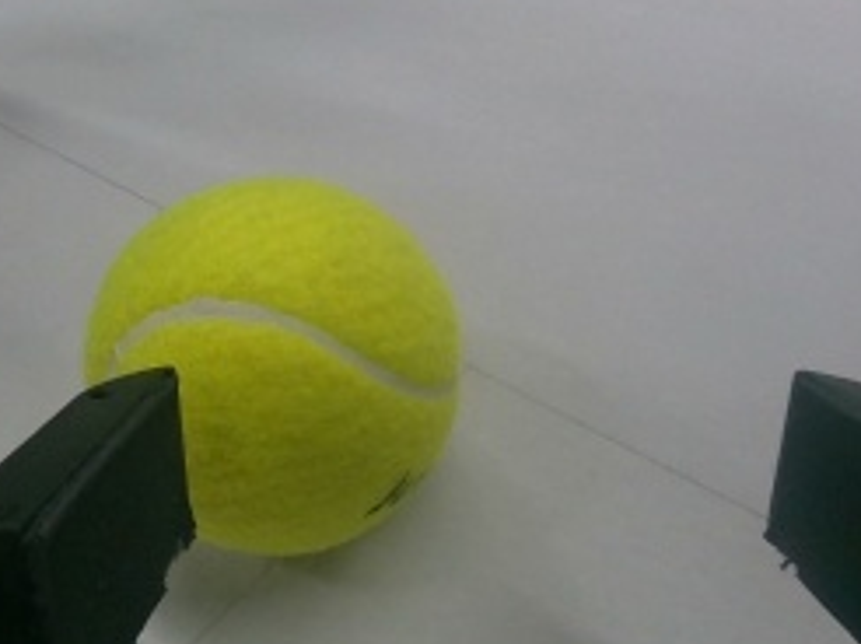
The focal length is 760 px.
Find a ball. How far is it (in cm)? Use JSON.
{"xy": [274, 362], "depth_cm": 11.3}
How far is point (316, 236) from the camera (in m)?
0.120
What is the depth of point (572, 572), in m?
0.144
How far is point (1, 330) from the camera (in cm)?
20.3
